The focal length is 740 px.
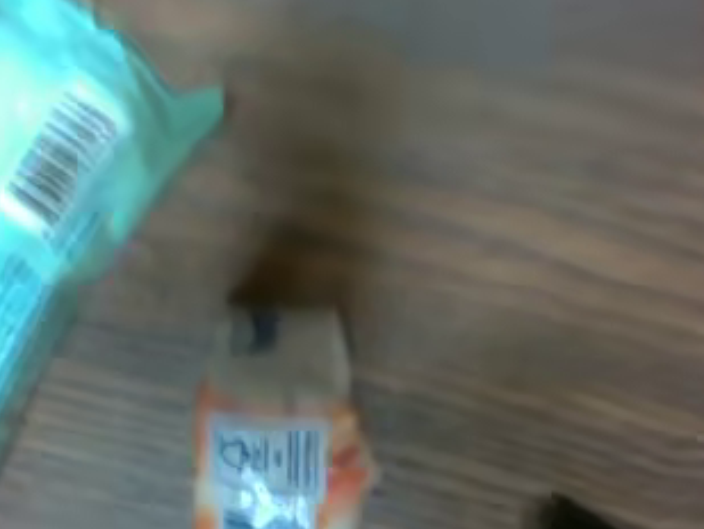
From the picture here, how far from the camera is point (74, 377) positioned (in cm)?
16.6

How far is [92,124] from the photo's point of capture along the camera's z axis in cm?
13.6

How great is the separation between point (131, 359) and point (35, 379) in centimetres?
2.2

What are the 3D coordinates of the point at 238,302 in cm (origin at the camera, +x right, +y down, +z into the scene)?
(-2.6, 0.8, 16.4)

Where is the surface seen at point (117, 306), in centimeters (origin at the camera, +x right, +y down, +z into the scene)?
(-5.3, 1.0, 16.3)

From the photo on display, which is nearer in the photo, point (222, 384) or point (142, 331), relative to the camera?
point (222, 384)

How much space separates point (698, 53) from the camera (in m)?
0.157

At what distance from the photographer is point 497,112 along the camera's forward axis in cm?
15.7

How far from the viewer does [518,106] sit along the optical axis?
157 mm

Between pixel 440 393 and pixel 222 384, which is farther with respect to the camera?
pixel 440 393

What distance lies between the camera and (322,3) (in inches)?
5.94

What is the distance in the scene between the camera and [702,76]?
0.517 feet

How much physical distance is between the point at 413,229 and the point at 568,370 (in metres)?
0.047

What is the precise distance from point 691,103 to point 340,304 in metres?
0.082

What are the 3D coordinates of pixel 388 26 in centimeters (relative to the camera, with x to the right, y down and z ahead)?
(0.7, -4.9, 15.2)

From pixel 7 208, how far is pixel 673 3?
0.137 meters

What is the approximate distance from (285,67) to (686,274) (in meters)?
0.095

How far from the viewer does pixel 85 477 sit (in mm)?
172

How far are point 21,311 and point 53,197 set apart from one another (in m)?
0.023

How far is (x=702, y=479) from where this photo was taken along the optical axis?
177 millimetres
